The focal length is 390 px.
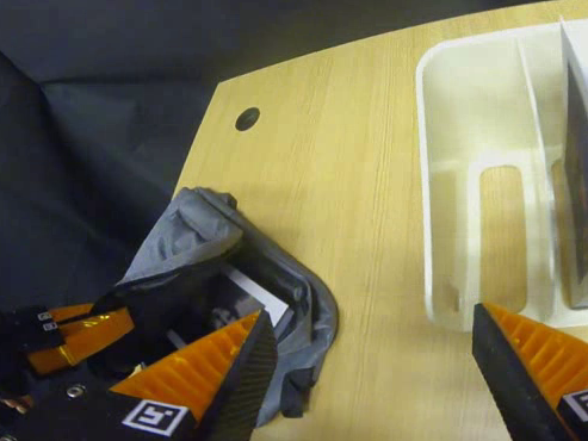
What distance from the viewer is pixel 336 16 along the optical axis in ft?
1.82

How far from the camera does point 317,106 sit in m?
0.61

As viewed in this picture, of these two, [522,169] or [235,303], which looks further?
[235,303]

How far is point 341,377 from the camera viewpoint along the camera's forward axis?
1.336 feet

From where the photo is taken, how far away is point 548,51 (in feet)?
0.74

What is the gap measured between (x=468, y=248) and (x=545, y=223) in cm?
8.6

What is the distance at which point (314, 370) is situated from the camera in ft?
1.38

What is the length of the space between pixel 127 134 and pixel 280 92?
0.54 metres

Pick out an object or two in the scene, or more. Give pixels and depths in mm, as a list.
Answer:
- bookshelf (472,200): 375 mm

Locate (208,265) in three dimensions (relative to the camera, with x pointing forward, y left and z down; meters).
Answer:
(0.459, 0.106, 0.064)

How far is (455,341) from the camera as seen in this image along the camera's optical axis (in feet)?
1.14

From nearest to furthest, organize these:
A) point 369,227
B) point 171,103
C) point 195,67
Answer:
point 369,227 → point 195,67 → point 171,103

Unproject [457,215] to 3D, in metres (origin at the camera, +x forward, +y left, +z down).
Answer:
(0.358, -0.163, -0.003)

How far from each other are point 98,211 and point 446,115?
110.9 cm

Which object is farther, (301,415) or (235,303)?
(235,303)

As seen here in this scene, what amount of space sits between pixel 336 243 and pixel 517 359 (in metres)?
0.39

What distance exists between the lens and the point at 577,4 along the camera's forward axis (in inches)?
14.78

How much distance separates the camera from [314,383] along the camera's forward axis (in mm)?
419
